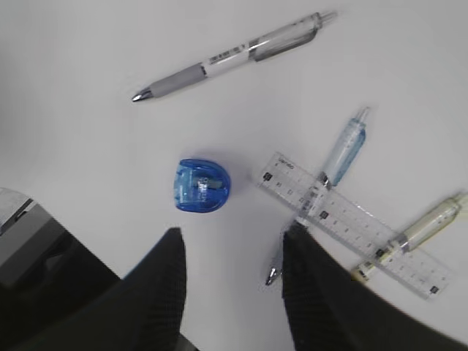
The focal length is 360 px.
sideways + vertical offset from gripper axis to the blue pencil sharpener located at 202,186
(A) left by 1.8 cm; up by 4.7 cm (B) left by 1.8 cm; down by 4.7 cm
B
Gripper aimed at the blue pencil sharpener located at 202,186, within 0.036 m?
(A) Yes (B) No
B
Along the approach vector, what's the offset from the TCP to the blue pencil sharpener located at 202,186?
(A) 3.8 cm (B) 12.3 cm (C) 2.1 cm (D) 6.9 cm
B
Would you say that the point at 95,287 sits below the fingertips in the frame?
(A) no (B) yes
B
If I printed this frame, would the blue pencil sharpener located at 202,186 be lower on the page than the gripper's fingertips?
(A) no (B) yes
A
